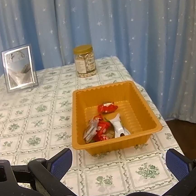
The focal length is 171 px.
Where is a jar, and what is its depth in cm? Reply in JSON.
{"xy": [85, 61], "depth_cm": 75.0}
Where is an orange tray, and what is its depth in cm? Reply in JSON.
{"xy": [79, 116], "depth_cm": 48.4}
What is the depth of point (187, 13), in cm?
100.4
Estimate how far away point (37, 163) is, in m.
0.085
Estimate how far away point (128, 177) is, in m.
0.363
